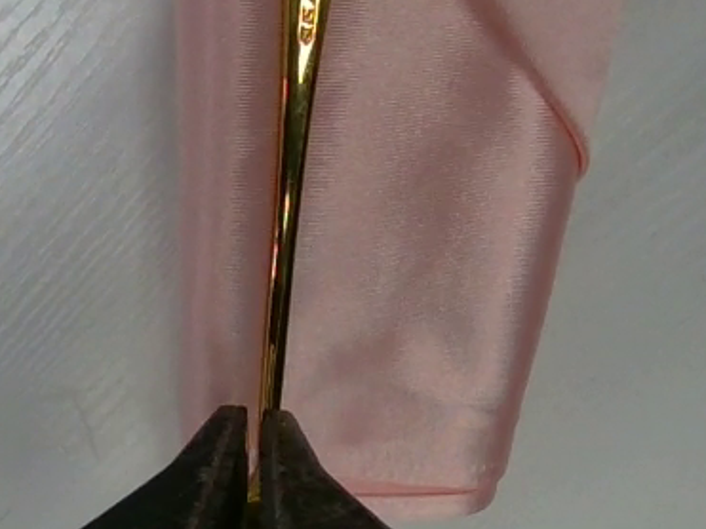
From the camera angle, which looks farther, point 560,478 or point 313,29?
point 560,478

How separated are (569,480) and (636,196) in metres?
0.087

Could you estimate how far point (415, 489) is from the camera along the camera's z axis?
0.688 feet

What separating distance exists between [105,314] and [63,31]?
0.206ft

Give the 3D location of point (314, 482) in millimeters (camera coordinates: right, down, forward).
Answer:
(-5, 29, 98)

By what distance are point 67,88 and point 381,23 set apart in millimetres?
65

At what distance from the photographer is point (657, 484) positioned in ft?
0.756

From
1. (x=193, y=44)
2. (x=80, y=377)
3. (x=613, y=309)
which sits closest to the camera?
(x=193, y=44)

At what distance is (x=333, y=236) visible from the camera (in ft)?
0.569

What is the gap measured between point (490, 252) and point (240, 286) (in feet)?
0.197

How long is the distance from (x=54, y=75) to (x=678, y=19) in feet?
0.434

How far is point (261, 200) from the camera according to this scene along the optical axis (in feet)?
0.542

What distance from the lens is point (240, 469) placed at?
105mm

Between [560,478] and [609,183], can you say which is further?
[560,478]

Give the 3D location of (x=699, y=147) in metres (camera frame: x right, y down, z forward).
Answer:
(0.081, -0.027, 0.186)

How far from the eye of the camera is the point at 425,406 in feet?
0.651

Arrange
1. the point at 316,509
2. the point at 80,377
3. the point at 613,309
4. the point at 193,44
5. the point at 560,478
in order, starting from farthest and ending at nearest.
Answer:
the point at 560,478
the point at 613,309
the point at 80,377
the point at 193,44
the point at 316,509

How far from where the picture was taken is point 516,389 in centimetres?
20.2

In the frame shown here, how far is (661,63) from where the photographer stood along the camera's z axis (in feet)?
0.575

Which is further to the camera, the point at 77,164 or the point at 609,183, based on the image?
the point at 609,183

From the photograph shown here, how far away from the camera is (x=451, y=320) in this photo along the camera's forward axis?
18.8cm

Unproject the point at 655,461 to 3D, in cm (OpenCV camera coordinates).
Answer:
(9.0, 5.9, 22.6)

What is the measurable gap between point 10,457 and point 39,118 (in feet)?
0.289
